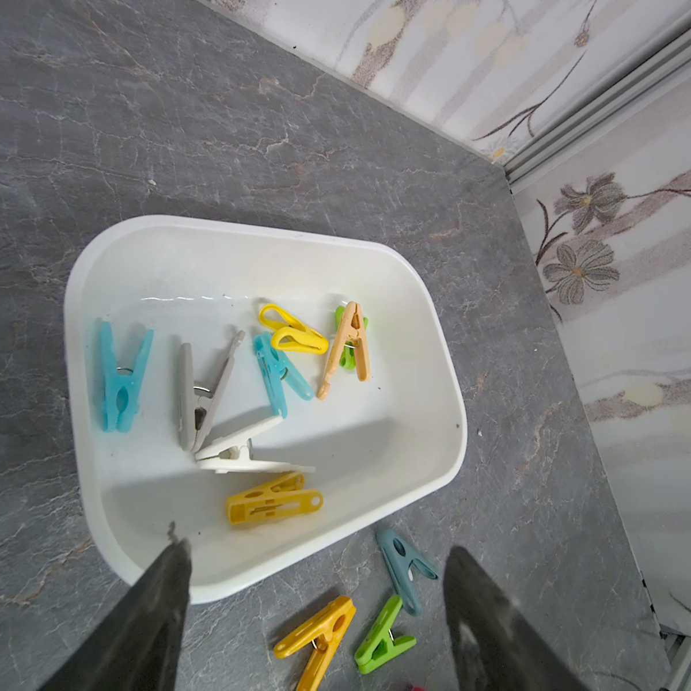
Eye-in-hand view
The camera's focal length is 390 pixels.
Operator: is the gripper left of the grey clothespin seen at (x=198, y=404)?
Robot: No
Operator: The lime-green plastic clothespin seen at (x=379, y=649) or the yellow clothespin seen at (x=294, y=337): which is farther from the fingertips of the gripper?
Robot: lime-green plastic clothespin
Operator: The direction from the grey clothespin seen at (x=198, y=404) to the lime-green plastic clothespin seen at (x=379, y=649) in the image: down or up?
Robot: down
Operator: Would a 9cm forward shift leave the gripper's fingertips beyond the grey clothespin seen at (x=198, y=404)?
Robot: No
